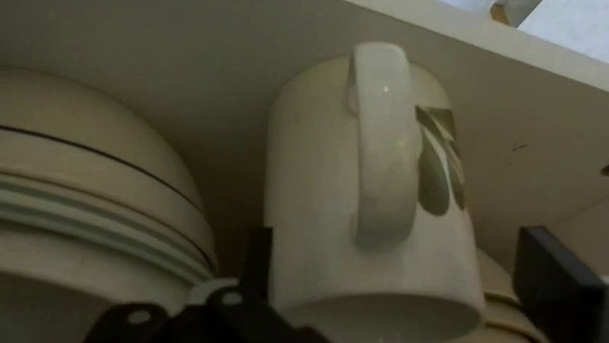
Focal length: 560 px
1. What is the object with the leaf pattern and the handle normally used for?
Holding hot drinks
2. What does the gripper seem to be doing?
It seems to be picking up or putting away a mug among other dishes.
3. What is the distance between the camera and the spot at 108,8 in cm? Round it. Return JSON.
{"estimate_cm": 20}
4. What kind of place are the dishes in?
They are inside a pale cupboard or shelf unit.
